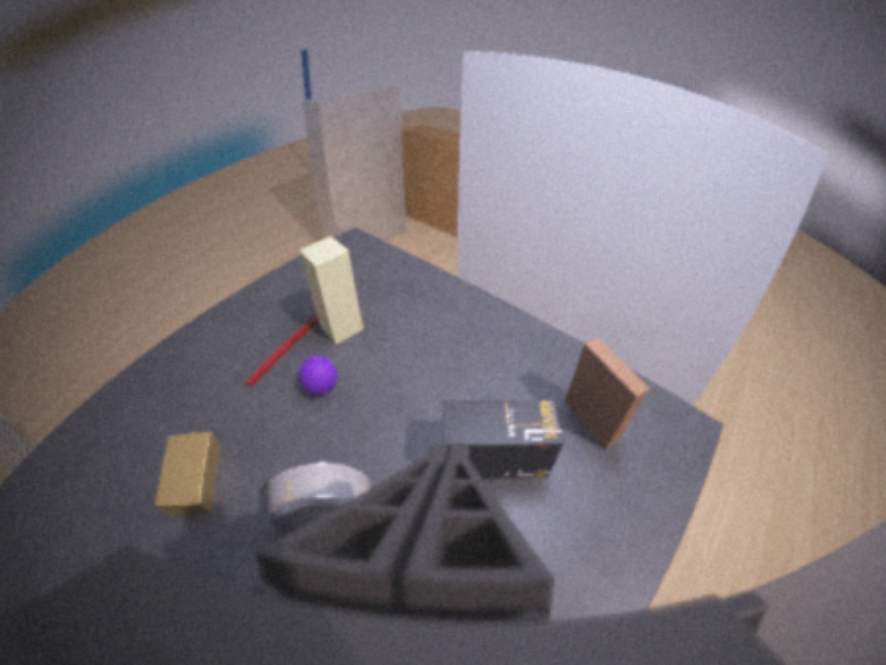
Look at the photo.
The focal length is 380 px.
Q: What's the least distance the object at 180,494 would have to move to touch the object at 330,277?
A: 18.5 centimeters.
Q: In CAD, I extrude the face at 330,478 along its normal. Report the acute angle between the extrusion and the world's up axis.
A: 27°.
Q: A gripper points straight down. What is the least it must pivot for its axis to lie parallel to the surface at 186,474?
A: 90°.
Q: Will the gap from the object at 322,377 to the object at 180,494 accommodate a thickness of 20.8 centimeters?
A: No.
